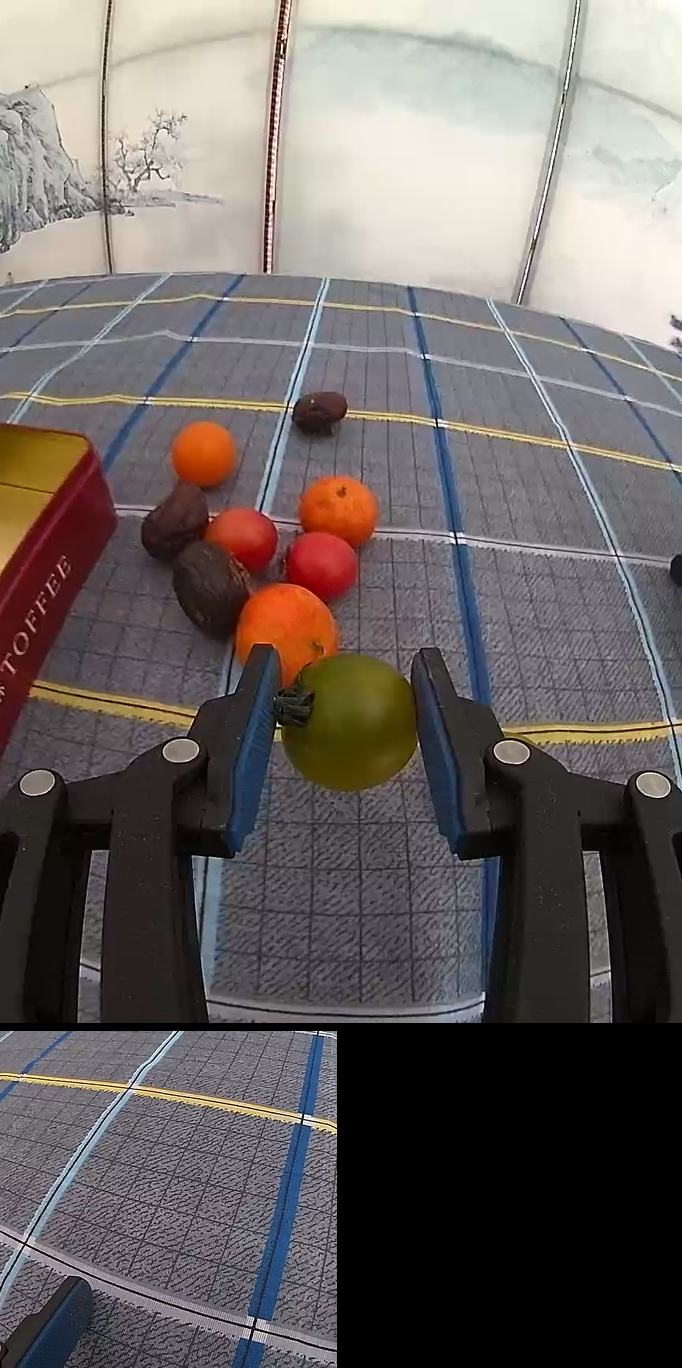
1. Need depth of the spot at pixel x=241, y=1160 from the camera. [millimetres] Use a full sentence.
The distance between the camera and the spot at pixel x=241, y=1160 comes out to 145 millimeters.
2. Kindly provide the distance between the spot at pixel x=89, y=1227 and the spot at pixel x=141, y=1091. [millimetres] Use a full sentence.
The 3D distance between the spot at pixel x=89, y=1227 and the spot at pixel x=141, y=1091 comes to 91 millimeters.
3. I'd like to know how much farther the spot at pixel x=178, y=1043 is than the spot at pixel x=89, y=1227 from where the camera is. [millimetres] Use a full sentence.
The depth gap between the spot at pixel x=89, y=1227 and the farther spot at pixel x=178, y=1043 is 76 millimeters.
